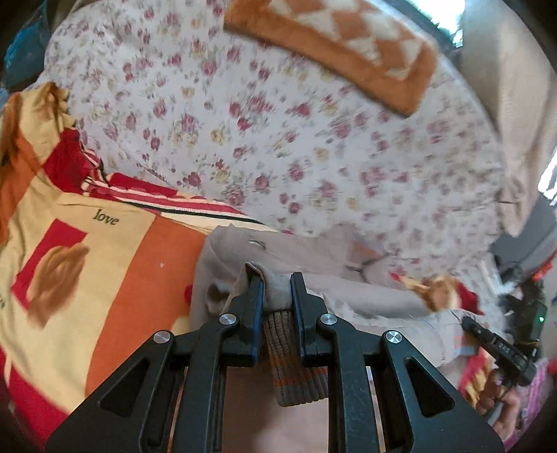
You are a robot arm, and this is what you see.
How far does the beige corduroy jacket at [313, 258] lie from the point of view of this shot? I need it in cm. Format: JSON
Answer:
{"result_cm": 35.2}
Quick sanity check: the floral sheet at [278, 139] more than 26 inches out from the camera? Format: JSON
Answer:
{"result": false}
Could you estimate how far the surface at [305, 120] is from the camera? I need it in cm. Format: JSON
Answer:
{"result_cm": 32.5}
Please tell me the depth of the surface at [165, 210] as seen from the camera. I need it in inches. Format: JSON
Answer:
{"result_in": 11.9}
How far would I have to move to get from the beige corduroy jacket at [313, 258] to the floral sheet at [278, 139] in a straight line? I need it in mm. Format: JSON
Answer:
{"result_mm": 203}
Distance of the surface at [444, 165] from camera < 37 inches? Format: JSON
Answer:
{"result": true}
